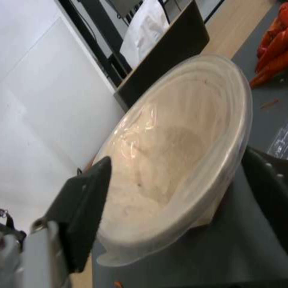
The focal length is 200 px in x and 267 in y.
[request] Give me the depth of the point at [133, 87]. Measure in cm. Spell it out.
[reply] thirty-nine centimetres
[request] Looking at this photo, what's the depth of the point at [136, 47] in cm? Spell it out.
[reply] forty-five centimetres
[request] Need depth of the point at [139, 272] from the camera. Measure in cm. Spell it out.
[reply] twenty centimetres
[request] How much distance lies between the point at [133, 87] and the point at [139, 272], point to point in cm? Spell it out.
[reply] twenty-six centimetres
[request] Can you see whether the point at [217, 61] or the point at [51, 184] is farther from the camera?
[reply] the point at [51, 184]
